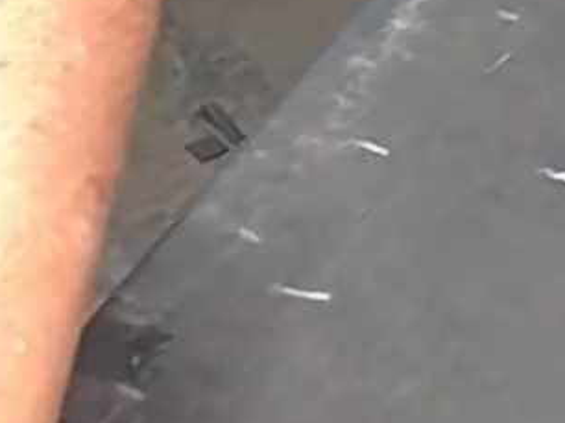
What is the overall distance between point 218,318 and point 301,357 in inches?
1.41

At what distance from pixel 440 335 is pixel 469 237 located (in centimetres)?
5.2

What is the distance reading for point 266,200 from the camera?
0.451 metres

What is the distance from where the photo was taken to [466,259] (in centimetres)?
43.0

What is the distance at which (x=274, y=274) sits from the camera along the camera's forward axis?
0.423 meters

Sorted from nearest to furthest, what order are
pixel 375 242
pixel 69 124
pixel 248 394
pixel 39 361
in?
pixel 39 361 → pixel 69 124 → pixel 248 394 → pixel 375 242

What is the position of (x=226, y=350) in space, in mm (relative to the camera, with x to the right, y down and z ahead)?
(-17, 42, 397)

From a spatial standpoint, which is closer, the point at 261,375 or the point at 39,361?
the point at 39,361

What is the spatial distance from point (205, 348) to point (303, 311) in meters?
0.034

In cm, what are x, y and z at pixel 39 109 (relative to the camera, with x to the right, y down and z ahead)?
(-4.6, -1.9, 24.7)

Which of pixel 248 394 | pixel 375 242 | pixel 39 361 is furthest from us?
pixel 375 242

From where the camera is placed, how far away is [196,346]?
40.0 centimetres

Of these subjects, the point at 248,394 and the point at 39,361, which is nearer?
the point at 39,361

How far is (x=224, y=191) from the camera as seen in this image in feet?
1.496

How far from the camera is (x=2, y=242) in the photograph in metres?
0.229

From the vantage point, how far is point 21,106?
24.4 cm

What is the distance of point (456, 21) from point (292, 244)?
172 millimetres

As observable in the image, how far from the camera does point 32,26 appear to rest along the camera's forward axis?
253 millimetres

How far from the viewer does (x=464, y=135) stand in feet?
1.574

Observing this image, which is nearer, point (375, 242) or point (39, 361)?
point (39, 361)

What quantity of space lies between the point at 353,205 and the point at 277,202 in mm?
27

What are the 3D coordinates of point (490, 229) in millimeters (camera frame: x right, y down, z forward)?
(72, 6, 444)

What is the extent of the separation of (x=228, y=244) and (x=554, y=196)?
0.118 meters
